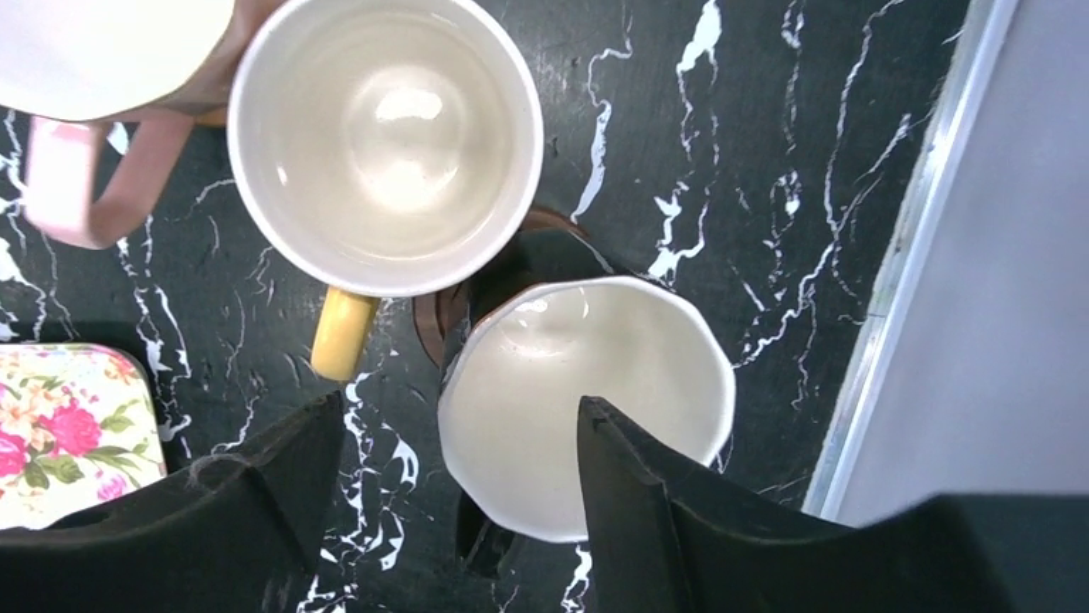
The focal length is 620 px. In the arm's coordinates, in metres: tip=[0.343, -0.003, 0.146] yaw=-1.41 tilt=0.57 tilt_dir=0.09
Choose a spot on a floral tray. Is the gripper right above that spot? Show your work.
Floral tray: at (21, 429)
Spot straight below the gripper: (455, 381)
Error right in the picture ≈ -0.203 m
Error up in the picture ≈ -0.065 m
Picture right, in the arm's axes = (cos(yaw), sin(yaw)) = (cos(-1.41), sin(-1.41)) = (0.160, -0.987)
Picture up, in the arm's axes = (-sin(yaw), cos(yaw)) = (0.987, 0.160)
Move = error right * picture right + error up * picture up = -0.203 * (0.160, -0.987) + (-0.065) * (0.987, 0.160) = (-0.097, 0.190) m
New position = tip + move = (0.343, -0.003) + (-0.097, 0.190) = (0.246, 0.187) m
Distance to move = sqrt((-0.097)^2 + 0.190^2) = 0.213 m
Lined up (within 0.02 m)? 0.213 >= 0.02, so no
